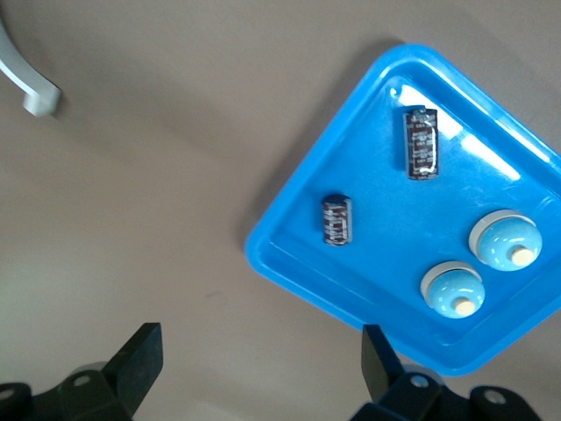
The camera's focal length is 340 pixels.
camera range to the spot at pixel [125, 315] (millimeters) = 435
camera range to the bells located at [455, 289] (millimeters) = 361
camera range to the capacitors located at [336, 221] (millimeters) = 335
